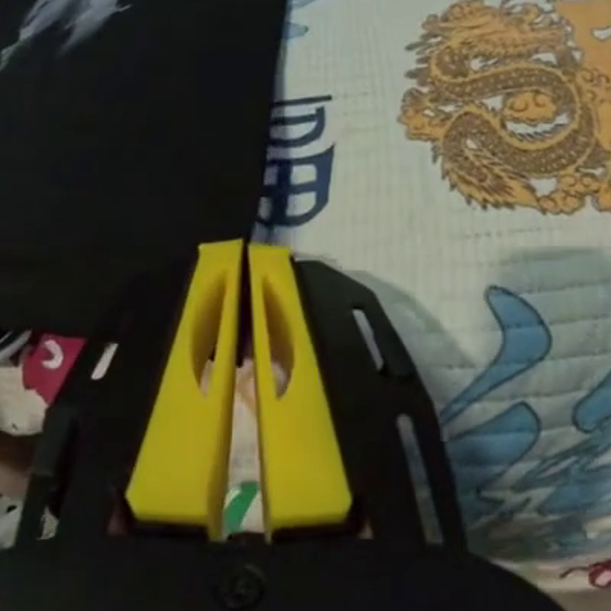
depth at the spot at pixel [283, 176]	32.5 centimetres.
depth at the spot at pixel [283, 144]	33.9 centimetres.
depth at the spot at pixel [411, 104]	32.3 centimetres.
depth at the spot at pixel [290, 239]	30.0 centimetres.
